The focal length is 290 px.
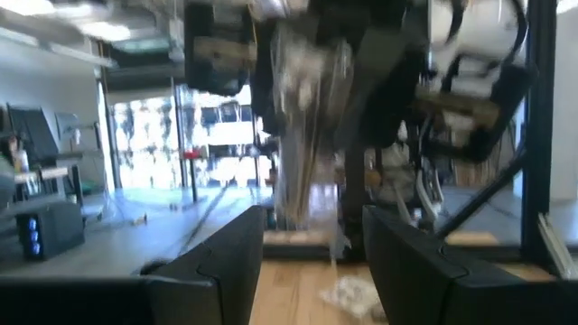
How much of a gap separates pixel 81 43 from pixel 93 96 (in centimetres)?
80.5

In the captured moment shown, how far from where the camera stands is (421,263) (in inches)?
2.67

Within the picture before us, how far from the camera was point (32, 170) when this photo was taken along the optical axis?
10.162 ft

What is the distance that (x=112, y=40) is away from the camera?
4475 mm

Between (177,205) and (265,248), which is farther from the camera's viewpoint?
(177,205)

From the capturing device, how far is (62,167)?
3.38 meters

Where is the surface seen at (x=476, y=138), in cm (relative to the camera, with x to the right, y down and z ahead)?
(10.5, -1.5, 16.4)

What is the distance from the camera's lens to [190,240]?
3180 mm

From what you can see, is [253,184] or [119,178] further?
[119,178]

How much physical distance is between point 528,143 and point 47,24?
222.56 inches

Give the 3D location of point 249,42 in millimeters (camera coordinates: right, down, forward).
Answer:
(-24, -72, 171)

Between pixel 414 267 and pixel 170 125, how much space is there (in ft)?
17.06

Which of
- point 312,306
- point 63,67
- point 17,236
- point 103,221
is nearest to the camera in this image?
point 312,306

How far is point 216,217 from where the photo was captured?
399.9cm

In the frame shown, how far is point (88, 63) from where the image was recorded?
4.79 m

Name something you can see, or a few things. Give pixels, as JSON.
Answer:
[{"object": "crinkly sachet", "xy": [302, 99]}]

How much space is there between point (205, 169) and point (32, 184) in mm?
2129

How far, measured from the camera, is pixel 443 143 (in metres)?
0.17
